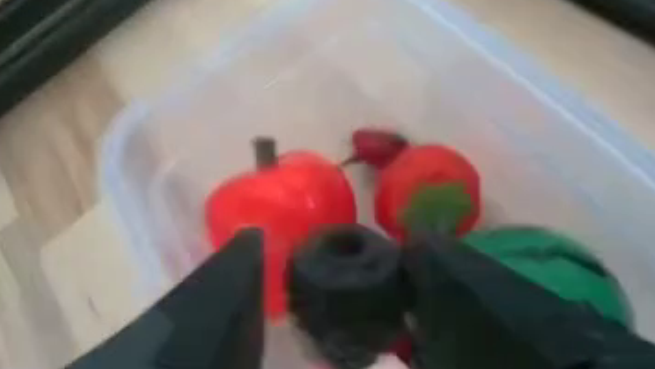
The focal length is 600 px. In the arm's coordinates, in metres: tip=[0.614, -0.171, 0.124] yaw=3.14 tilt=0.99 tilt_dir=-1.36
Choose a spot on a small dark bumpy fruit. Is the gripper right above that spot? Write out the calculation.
Small dark bumpy fruit: pixel (345, 279)
Where the gripper would land: (341, 250)
Gap right in the picture ≈ 0.001 m
Gap up in the picture ≈ -0.006 m
Picture right, in the arm's axes = (cos(yaw), sin(yaw)) = (cos(3.14), sin(3.14)) = (-1.000, 0.002)
Picture up, in the arm's axes = (-sin(yaw), cos(yaw)) = (-0.002, -1.000)
Move = gap right · picture right + gap up · picture up = 0.001 · (-1.000, 0.002) + (-0.006) · (-0.002, -1.000) = (-0.001, 0.006) m
Goal = tip + move = (0.614, -0.171) + (-0.001, 0.006) = (0.613, -0.165) m
Distance to move = √((-0.001)² + 0.006²) = 0.006 m
Lined up (within 0.02 m)? 0.006 < 0.02, so yes
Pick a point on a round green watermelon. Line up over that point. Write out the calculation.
Round green watermelon: pixel (534, 251)
Where the gripper would land: (341, 250)
Gap right in the picture ≈ 0.040 m
Gap up in the picture ≈ 0.022 m
Picture right, in the arm's axes = (cos(yaw), sin(yaw)) = (cos(3.14), sin(3.14)) = (-1.000, 0.002)
Picture up, in the arm's axes = (-sin(yaw), cos(yaw)) = (-0.002, -1.000)
Move = gap right · picture right + gap up · picture up = 0.040 · (-1.000, 0.002) + 0.022 · (-0.002, -1.000) = (-0.040, -0.022) m
Goal = tip + move = (0.614, -0.171) + (-0.040, -0.022) = (0.574, -0.193) m
Distance to move = √((-0.040)² + (-0.022)²) = 0.046 m
Lined up already (within 0.02 m)? 0.046 ≥ 0.02, so no
